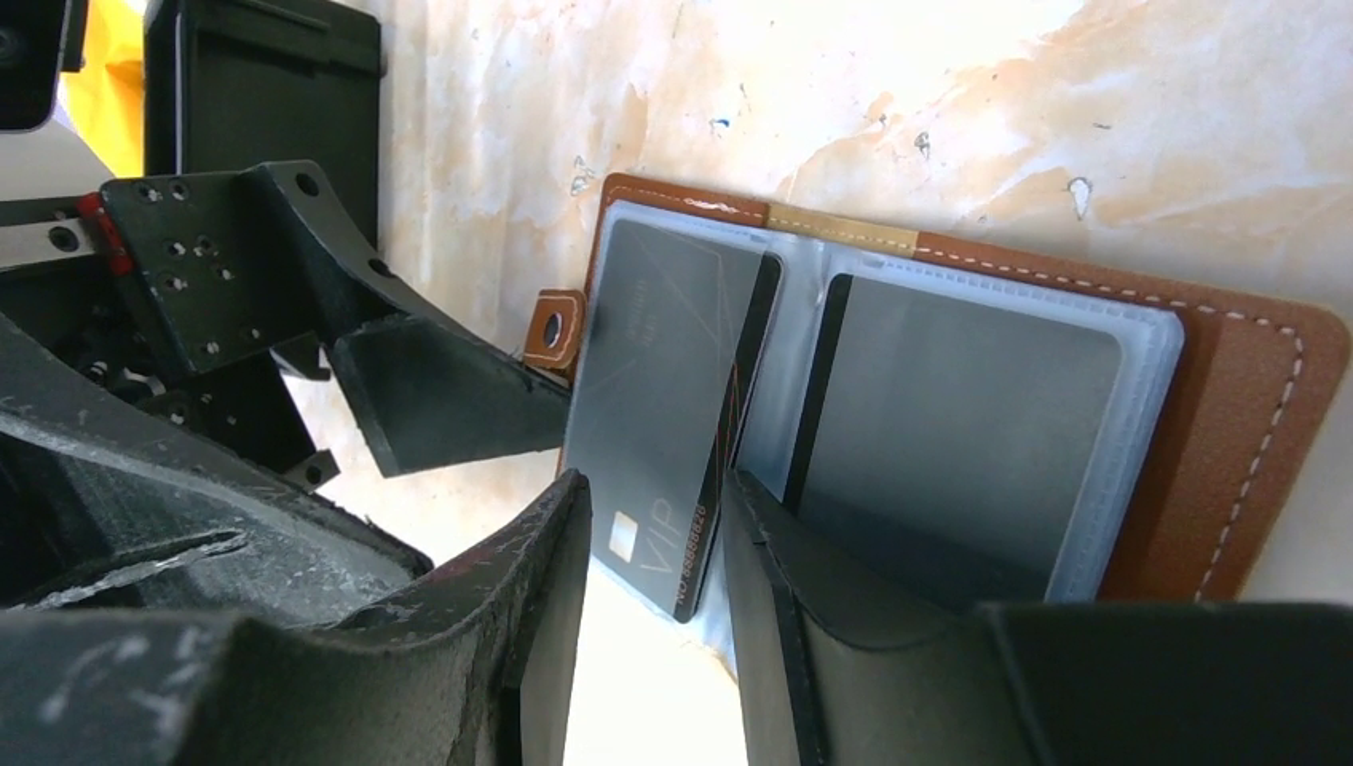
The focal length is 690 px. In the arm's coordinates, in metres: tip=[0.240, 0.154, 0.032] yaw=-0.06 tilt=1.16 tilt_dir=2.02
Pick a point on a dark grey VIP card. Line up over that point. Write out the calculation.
Dark grey VIP card: pixel (683, 291)
Going straight down, the gripper lands at: (693, 480)
Gap right in the picture ≈ -0.002 m
Gap up in the picture ≈ 0.043 m
Picture right, in the arm's axes = (cos(yaw), sin(yaw)) = (cos(-0.06), sin(-0.06)) = (0.998, -0.060)
Picture up, in the arm's axes = (-sin(yaw), cos(yaw)) = (0.060, 0.998)
Move = gap right × picture right + gap up × picture up = -0.002 × (0.998, -0.060) + 0.043 × (0.060, 0.998) = (0.001, 0.043) m
Target = tip + move = (0.240, 0.154) + (0.001, 0.043) = (0.241, 0.197) m
Length of the move = √(0.001² + 0.043²) = 0.043 m
Already lined up (within 0.02 m)? 0.043 ≥ 0.02, so no
